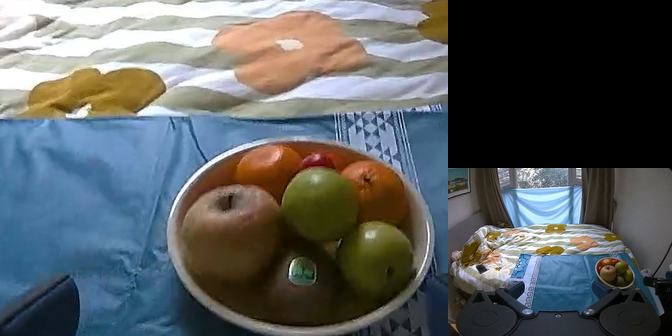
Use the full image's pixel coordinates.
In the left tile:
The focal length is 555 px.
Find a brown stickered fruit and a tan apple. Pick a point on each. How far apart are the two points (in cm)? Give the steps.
Brown stickered fruit: at (300, 283), depth ≈ 35.9 cm
Tan apple: at (230, 231), depth ≈ 37.0 cm
Difference in the image plane ≈ 5.8 cm
Depth difference = 37.0 − 35.9 = 1.1 cm
Straight-line distance = √(difference in the image plane² + depth difference²) = √(5.8² + 1.1²) = 5.9 cm
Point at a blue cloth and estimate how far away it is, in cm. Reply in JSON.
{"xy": [63, 197], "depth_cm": 49.0}
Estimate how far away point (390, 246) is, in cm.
36.6
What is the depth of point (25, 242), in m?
0.45
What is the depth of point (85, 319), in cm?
38.9
